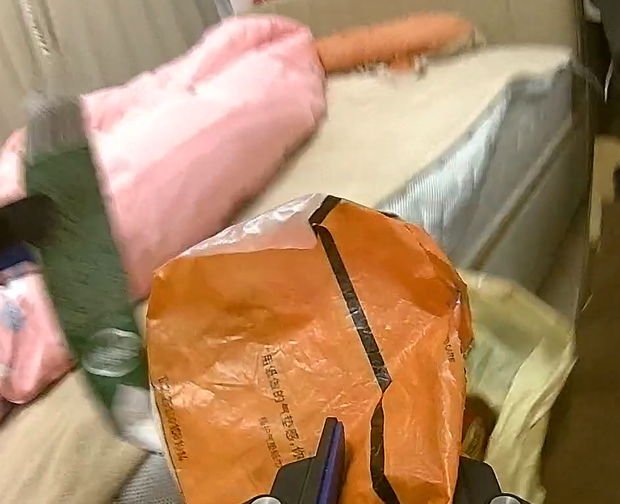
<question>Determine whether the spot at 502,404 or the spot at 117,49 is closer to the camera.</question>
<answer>the spot at 502,404</answer>
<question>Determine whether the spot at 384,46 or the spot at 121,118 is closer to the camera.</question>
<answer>the spot at 121,118</answer>
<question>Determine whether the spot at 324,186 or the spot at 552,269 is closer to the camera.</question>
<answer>the spot at 324,186</answer>
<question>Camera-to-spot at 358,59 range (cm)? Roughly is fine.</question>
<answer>approx. 97 cm</answer>
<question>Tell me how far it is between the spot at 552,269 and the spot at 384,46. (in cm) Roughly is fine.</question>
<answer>approx. 70 cm</answer>
